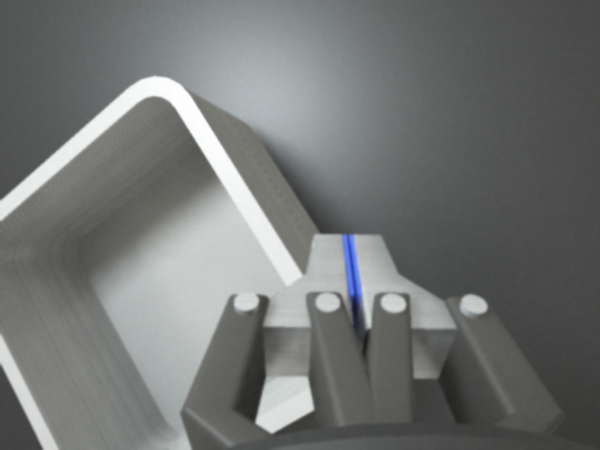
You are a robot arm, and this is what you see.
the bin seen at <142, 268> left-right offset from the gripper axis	left 107 mm
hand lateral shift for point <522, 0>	right 94 mm
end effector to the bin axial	108 mm
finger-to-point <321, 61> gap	158 mm
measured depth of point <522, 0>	202 mm
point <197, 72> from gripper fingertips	189 mm
